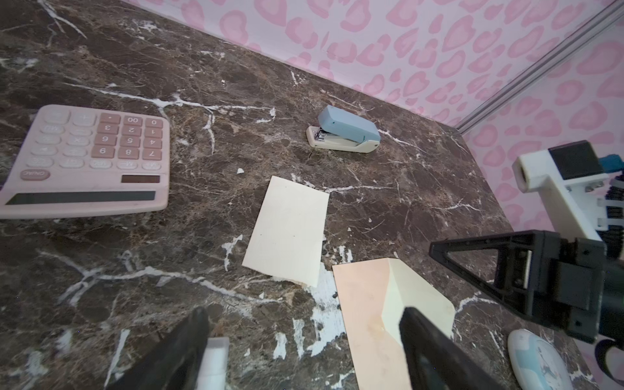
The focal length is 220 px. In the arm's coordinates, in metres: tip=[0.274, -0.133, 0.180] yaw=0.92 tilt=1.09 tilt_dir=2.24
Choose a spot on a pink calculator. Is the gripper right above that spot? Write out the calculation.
Pink calculator: pixel (92, 164)
Where the gripper would land: (230, 334)
Gap right in the picture ≈ -0.163 m
Gap up in the picture ≈ 0.136 m
Picture right, in the arm's axes = (cos(yaw), sin(yaw)) = (cos(0.92), sin(0.92)) = (0.606, 0.796)
Picture up, in the arm's axes = (-sin(yaw), cos(yaw)) = (-0.796, 0.606)
Move = gap right × picture right + gap up × picture up = -0.163 × (0.606, 0.796) + 0.136 × (-0.796, 0.606) = (-0.207, -0.047) m
Target = tip + move = (0.274, -0.133) + (-0.207, -0.047) = (0.067, -0.180) m
Distance to move = √((-0.207)² + (-0.047)²) = 0.212 m
Lined up (within 0.02 m)? 0.212 ≥ 0.02, so no
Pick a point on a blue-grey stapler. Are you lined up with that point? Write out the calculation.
Blue-grey stapler: pixel (349, 133)
Where the gripper would land: (230, 334)
Gap right in the picture ≈ 0.153 m
Gap up in the picture ≈ 0.293 m
Picture right, in the arm's axes = (cos(yaw), sin(yaw)) = (cos(0.92), sin(0.92)) = (0.606, 0.796)
Picture up, in the arm's axes = (-sin(yaw), cos(yaw)) = (-0.796, 0.606)
Move = gap right × picture right + gap up × picture up = 0.153 × (0.606, 0.796) + 0.293 × (-0.796, 0.606) = (-0.141, 0.299) m
Target = tip + move = (0.274, -0.133) + (-0.141, 0.299) = (0.133, 0.166) m
Distance to move = √((-0.141)² + 0.299²) = 0.331 m
Lined up (within 0.02 m)? 0.331 ≥ 0.02, so no
